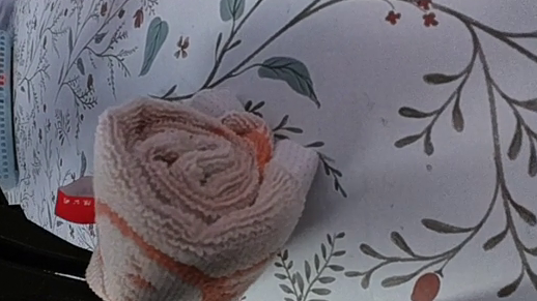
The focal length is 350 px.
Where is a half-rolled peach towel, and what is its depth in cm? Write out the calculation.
Location: (200, 197)
Edge pixels: (96, 220), (291, 231)
Apparent size = √((291 − 96)² + (231 − 220)²) = 195 px
True size ≈ 5.0 cm
Depth = focal length × true size ÷ apparent size = 350 × 5.0 ÷ 195 = 9.0 cm
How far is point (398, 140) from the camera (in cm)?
8.6
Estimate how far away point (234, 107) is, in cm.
12.1
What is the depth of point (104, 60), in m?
0.210
